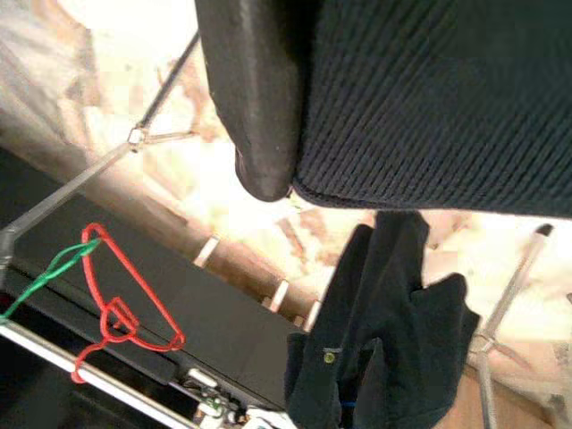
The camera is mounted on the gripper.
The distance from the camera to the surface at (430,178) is 0.08 m.
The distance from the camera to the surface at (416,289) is 0.76 m.
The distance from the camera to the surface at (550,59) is 0.06 m.
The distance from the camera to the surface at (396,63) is 0.07 m.
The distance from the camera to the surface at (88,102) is 1.29 m.
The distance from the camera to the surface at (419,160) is 0.08 m.
